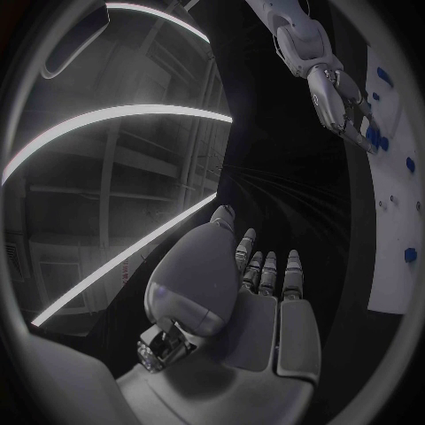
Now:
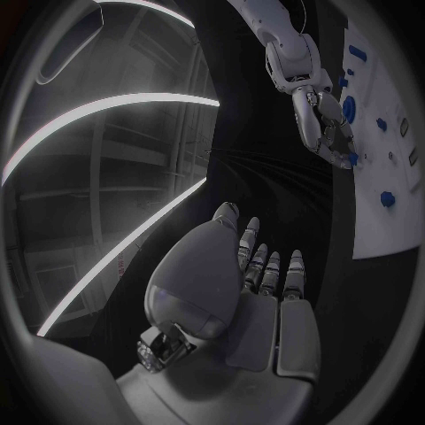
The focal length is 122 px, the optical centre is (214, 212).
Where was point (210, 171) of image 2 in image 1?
[220, 187]
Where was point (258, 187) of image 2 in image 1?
[269, 208]
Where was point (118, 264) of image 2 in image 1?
[122, 269]
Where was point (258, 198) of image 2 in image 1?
[269, 220]
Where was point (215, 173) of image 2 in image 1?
[225, 189]
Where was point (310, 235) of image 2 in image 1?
[320, 261]
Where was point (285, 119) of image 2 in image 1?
[298, 139]
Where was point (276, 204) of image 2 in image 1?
[287, 226]
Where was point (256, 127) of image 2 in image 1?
[268, 145]
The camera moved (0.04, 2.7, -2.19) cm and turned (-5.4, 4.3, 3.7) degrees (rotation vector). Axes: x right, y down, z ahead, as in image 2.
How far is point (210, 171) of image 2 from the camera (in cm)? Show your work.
Match in image 1: (220, 187)
Lens distortion: too large to triangulate
Depth by eye: about 145.3 cm
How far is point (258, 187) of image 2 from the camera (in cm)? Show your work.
Match in image 1: (269, 208)
Lens distortion: small
Without the rotation = (269, 208) rotated by (5.4, -4.3, -3.7) degrees = (258, 194)
Disparity in y = 194 - 187 = 7 px, too small to triangulate
Depth by eye: about 103.8 cm
